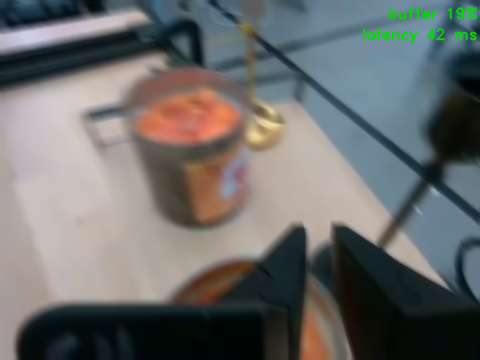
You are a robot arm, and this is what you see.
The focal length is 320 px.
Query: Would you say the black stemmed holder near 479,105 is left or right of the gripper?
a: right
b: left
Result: a: right
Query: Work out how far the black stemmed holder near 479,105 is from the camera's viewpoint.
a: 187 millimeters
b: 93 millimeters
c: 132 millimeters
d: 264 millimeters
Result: b: 93 millimeters
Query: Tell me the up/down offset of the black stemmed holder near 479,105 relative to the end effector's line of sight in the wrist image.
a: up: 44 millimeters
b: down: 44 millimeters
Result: a: up: 44 millimeters
